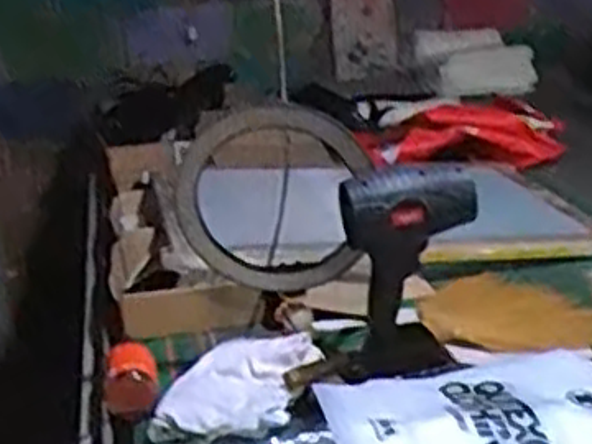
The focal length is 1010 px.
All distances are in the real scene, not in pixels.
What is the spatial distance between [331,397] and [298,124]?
400 millimetres

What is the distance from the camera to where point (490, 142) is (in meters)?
2.37

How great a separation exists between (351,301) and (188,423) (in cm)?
32.6

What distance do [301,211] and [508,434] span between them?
62.4 cm

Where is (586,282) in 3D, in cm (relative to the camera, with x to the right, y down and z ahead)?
(47.7, 9.9, 163.1)

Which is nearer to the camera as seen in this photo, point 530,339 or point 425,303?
point 530,339

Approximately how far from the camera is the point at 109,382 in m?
1.26

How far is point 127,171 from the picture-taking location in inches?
93.11

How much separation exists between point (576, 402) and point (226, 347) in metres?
0.52

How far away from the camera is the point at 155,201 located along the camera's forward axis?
7.646 ft

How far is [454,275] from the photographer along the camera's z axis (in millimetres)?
1647

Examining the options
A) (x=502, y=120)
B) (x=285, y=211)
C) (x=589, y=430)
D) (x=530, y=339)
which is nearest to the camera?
(x=589, y=430)

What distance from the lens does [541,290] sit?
157.5 centimetres

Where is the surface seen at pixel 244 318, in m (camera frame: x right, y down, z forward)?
(-0.077, 0.144, 1.506)

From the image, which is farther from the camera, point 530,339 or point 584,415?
point 530,339

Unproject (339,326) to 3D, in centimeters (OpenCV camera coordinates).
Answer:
(6.3, 15.1, 145.5)

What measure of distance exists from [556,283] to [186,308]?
60.4 cm

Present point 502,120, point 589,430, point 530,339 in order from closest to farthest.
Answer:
point 589,430 < point 530,339 < point 502,120

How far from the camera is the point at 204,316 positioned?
58.90 inches

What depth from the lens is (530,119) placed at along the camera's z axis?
97.92 inches

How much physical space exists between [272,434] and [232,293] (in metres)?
0.35

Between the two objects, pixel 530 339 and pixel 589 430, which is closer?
pixel 589 430

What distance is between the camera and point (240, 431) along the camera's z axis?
118.4 centimetres
